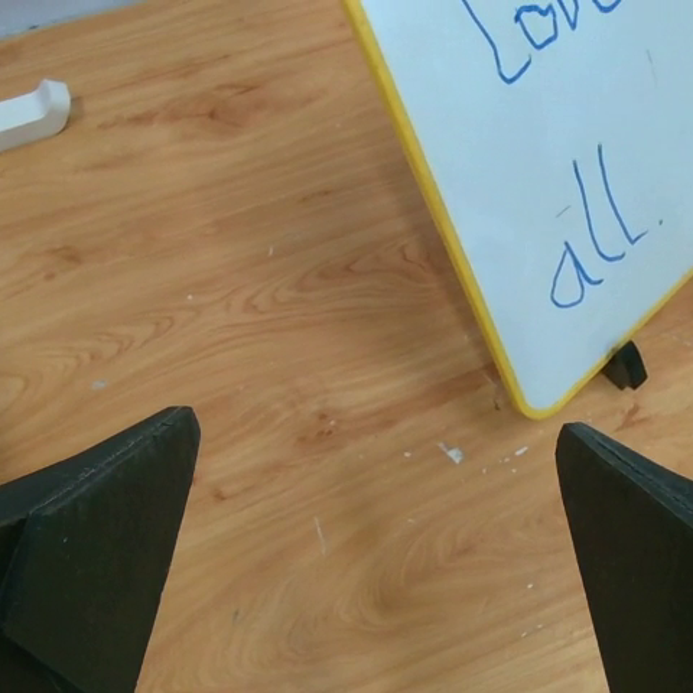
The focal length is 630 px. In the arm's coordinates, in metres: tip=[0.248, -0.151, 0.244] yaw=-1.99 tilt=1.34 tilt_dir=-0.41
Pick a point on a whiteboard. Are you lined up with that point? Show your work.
Whiteboard: at (607, 119)
Where the gripper would land, going straight down: (382, 567)
Gap right in the image ≈ 0.113 m
Gap up in the image ≈ 0.203 m
Image right, in the arm's axes = (cos(yaw), sin(yaw)) = (cos(-1.99), sin(-1.99)) = (-0.407, -0.913)
Image up, in the arm's axes = (-sin(yaw), cos(yaw)) = (0.913, -0.407)
Move = gap right * image right + gap up * image up = 0.113 * (-0.407, -0.913) + 0.203 * (0.913, -0.407) = (0.139, -0.186) m
Goal = tip + move = (0.248, -0.151) + (0.139, -0.186) = (0.387, -0.337) m
Distance to move = sqrt(0.139^2 + (-0.186)^2) = 0.232 m
Lined up (within 0.02 m)? 0.232 >= 0.02, so no
